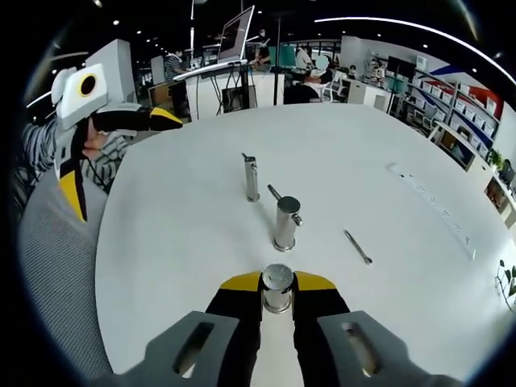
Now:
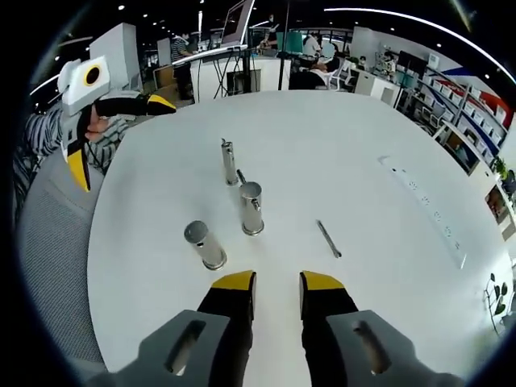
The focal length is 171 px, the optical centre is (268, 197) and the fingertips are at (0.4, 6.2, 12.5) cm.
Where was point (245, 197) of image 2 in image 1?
[284, 212]
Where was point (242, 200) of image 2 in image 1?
[280, 216]
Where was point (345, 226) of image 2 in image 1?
[370, 234]
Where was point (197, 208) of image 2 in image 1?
[217, 225]
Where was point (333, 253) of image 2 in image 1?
[364, 260]
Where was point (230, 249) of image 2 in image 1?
[262, 265]
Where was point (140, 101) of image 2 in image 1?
[142, 114]
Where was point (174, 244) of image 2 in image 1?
[192, 259]
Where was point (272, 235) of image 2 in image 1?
[303, 249]
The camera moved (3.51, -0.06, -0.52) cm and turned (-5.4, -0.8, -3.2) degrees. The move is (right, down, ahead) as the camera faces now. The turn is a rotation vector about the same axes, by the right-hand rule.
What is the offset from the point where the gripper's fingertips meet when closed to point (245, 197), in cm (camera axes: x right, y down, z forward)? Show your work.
Match in image 1: (284, 212)
Lens distortion: small
Without the rotation = (284, 212) rotated by (5.4, 0.8, 3.2) degrees = (286, 197)
Disparity in x = 286 - 245 = 41 px
Pixels from centre = 286 - 268 = 18 px
Depth = (focal length · move right - pixels from centre · move ahead) / disparity = (171 · 3.51 - 18 · (-0.52)) / 41 = (600.21 - (-9.36)) / 41 = 609.57 / 41 = 14.9 cm
Right of the camera = (x - centre x) · depth / focal length = (245 - 268) · 14.9 / 171 = -2.0 cm
Down from the camera = (y - centre y) · depth / focal length = (197 - 197) · 14.9 / 171 = 0.0 cm
From the fingertips = (right, down, depth) - fingertips = (-2.0, 0.0, 14.9) - (0.4, 6.2, 12.5) = (-2.4, -6.2, 2.4) cm
Is that point where the fingertips would close? no
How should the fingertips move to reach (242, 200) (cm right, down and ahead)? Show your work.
Match in image 1: (280, 216)
Lens distortion: small
Without the rotation = (280, 216) rotated by (5.4, 0.8, 3.2) degrees = (282, 201)
Disparity in x = 282 - 242 = 40 px
Pixels from centre = 282 - 268 = 14 px
Depth = (focal length · move right - pixels from centre · move ahead) / disparity = (171 · 3.51 - 14 · (-0.52)) / 40 = (600.21 - (-7.28)) / 40 = 607.49 / 40 = 15.2 cm
Right of the camera = (x - centre x) · depth / focal length = (242 - 268) · 15.2 / 171 = -2.3 cm
Down from the camera = (y - centre y) · depth / focal length = (200 - 197) · 15.2 / 171 = 0.3 cm
From the fingertips = (right, down, depth) - fingertips = (-2.3, 0.3, 15.2) - (0.4, 6.2, 12.5) = (-2.7, -5.9, 2.7) cm
Is that point where the fingertips would close? no
